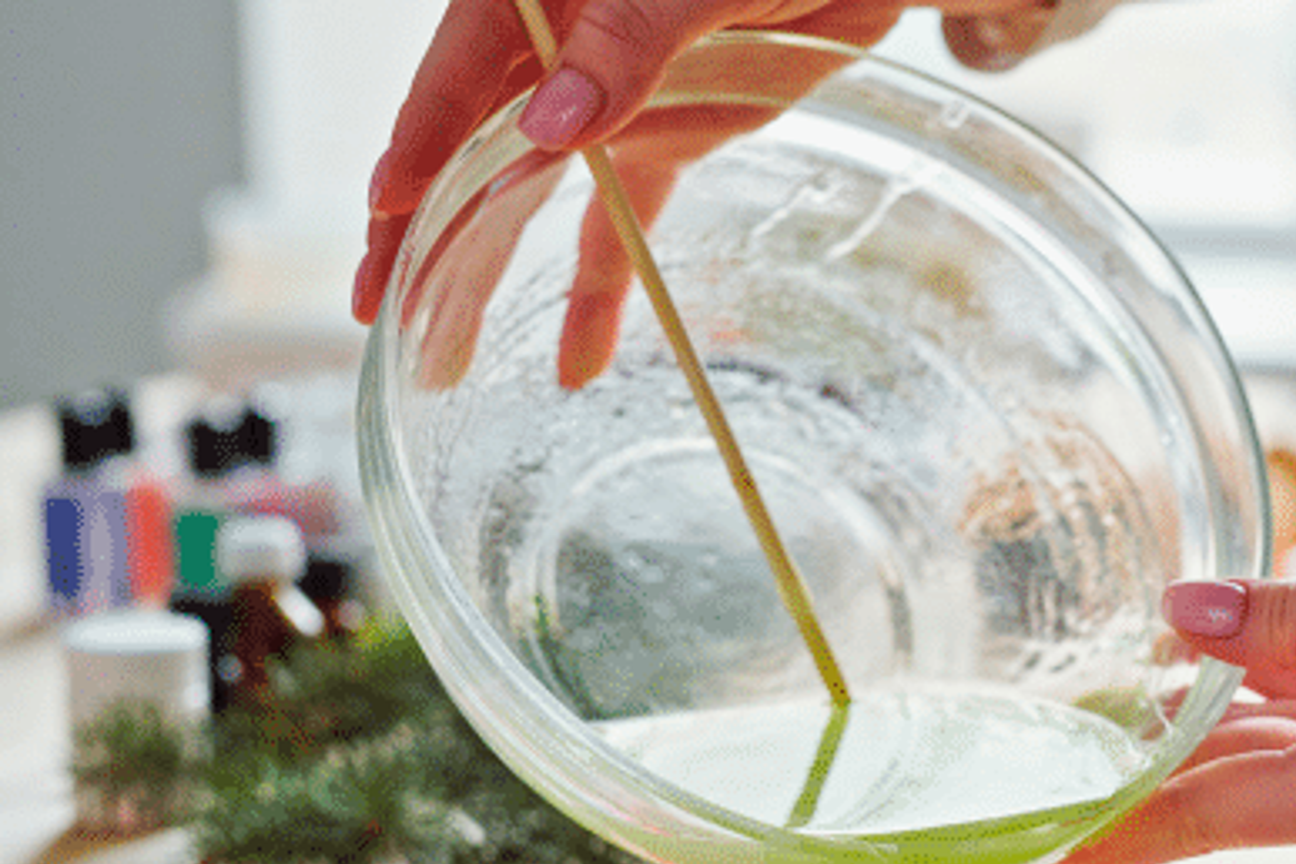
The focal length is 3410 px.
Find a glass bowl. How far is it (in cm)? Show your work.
Pixel: (872, 457)
Edge pixels: (396, 269), (1227, 698)
Apparent span = √((1227 - 396)² + (698 - 269)²) = 935 px
Actual span ≈ 21.0 cm
Depth = focal length · actual span / apparent span = 3410 · 21.0 / 935 = 76.6 cm
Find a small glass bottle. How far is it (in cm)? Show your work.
Pixel: (88, 507)
Edge pixels: (82, 611), (95, 393)
Apparent span = √((95 - 82)² + (611 - 393)²) = 218 px
Actual span ≈ 7.1 cm
Depth = focal length · actual span / apparent span = 3410 · 7.1 / 218 = 111.1 cm
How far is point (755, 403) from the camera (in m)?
0.791
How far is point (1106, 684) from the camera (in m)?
0.755
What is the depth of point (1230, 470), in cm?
75.5
